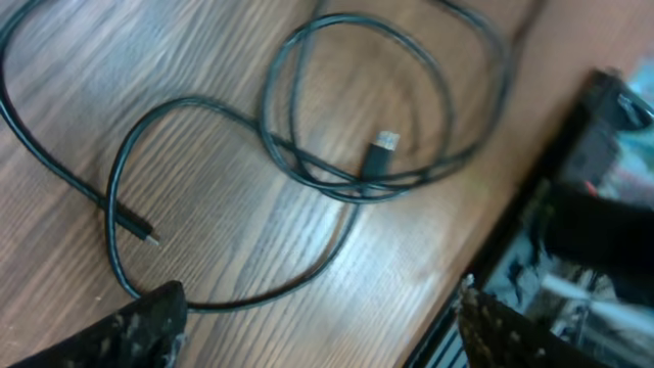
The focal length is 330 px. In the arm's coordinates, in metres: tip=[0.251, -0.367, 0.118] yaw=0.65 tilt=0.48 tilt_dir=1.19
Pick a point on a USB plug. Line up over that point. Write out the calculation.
USB plug: at (380, 154)
Spot straight below the gripper: (244, 198)
Offset right in the image ≈ 0.098 m
Offset up in the image ≈ 0.023 m
Image right, in the arm's axes = (cos(yaw), sin(yaw)) = (cos(0.65), sin(0.65)) = (0.796, 0.605)
Image up, in the arm's axes = (-sin(yaw), cos(yaw)) = (-0.605, 0.796)
Move = offset right · image right + offset up · image up = 0.098 · (0.796, 0.605) + 0.023 · (-0.605, 0.796) = (0.064, 0.078) m
New position = tip + move = (0.251, -0.367) + (0.064, 0.078) = (0.315, -0.289) m
Distance to move = √(0.064² + 0.078²) = 0.101 m
Lined up already (within 0.02 m)? 0.101 ≥ 0.02, so no
